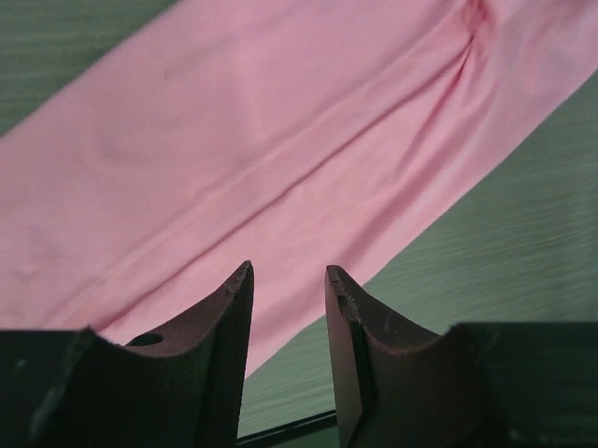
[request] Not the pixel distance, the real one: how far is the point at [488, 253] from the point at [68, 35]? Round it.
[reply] 37 centimeters.
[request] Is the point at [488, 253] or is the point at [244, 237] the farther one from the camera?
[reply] The point at [488, 253].
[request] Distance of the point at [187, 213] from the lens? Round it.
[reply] 26 centimeters.
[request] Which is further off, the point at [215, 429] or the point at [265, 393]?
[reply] The point at [265, 393].
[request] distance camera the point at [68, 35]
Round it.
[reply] 21 centimeters.
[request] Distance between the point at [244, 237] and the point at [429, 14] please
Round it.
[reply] 21 centimeters.
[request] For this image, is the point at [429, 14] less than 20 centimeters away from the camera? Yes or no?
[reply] No.
